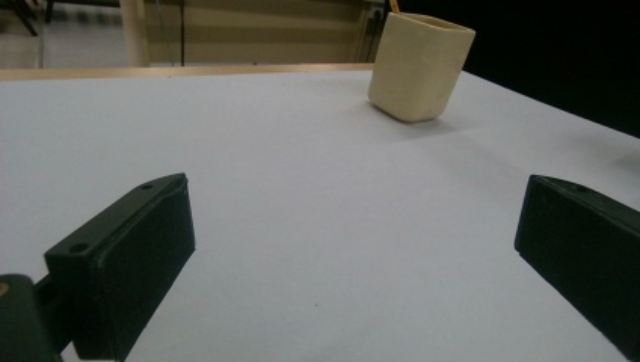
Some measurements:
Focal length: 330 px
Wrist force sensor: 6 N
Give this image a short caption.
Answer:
Open gripper facing a cream cup
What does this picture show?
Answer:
A cream-coloured cup stands on a white tabletop, seen between the two dark jaws of a gripper.
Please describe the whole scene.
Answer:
The two dark jaws of an open gripper reach in from the left and right over a pale white tabletop. A cream, square-sided cup with a thin orange stick poking out of it stands near the far edge of the table. Part of a room is visible behind the table on the left, and the upper right is very dark.
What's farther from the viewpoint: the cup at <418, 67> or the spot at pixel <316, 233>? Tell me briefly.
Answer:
The farther one is the cup at <418, 67>.
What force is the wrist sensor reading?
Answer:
The wrist force sensor reads 6 N.
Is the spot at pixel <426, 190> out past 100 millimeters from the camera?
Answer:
yes
